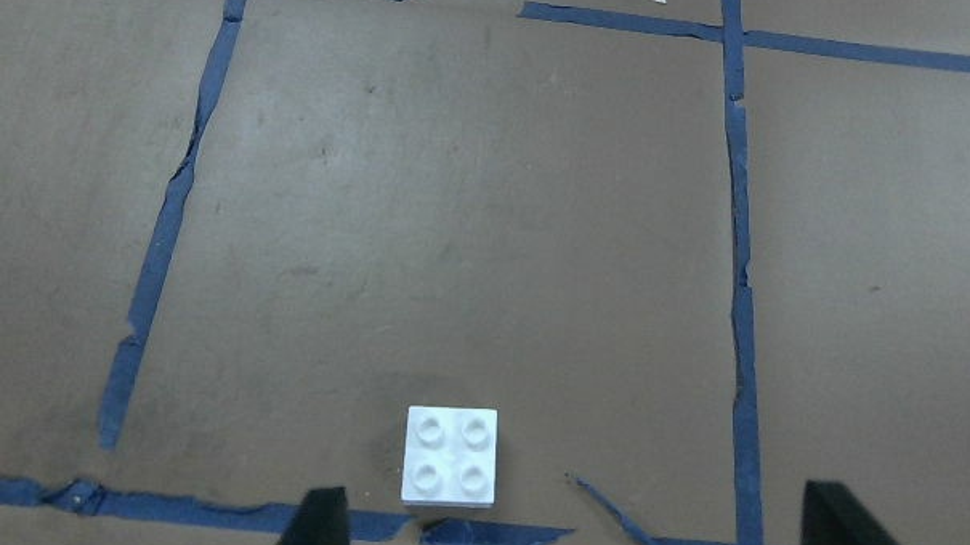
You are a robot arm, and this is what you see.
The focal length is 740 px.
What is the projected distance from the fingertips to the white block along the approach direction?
98 mm
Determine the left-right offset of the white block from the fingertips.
left: 36 mm
